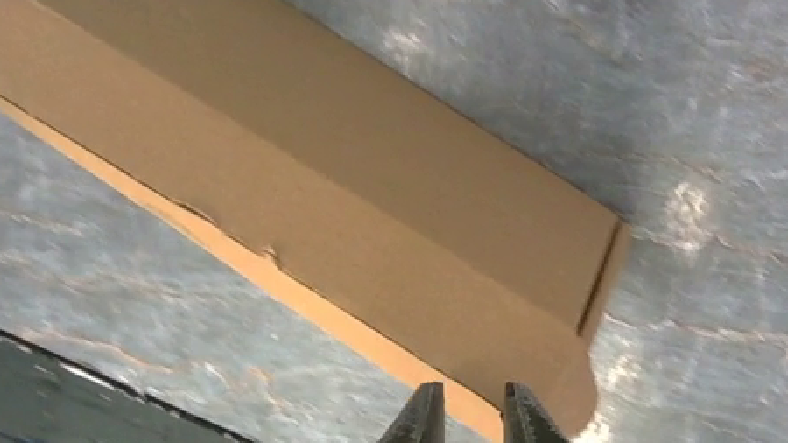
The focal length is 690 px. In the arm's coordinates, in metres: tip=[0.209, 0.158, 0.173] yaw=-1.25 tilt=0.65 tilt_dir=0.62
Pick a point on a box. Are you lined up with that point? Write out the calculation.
Box: pixel (331, 181)
Going straight down, the gripper lands at: (499, 351)
Error right in the picture ≈ -0.048 m
Error up in the picture ≈ 0.043 m
Picture right, in the arm's axes = (cos(yaw), sin(yaw)) = (cos(-1.25), sin(-1.25)) = (0.315, -0.949)
Picture up, in the arm's axes = (-sin(yaw), cos(yaw)) = (0.949, 0.315)
Move = error right * picture right + error up * picture up = -0.048 * (0.315, -0.949) + 0.043 * (0.949, 0.315) = (0.026, 0.059) m
Goal = tip + move = (0.209, 0.158) + (0.026, 0.059) = (0.235, 0.217) m
Length of the move = sqrt(0.026^2 + 0.059^2) = 0.064 m
Lined up (within 0.02 m)? 0.064 >= 0.02, so no
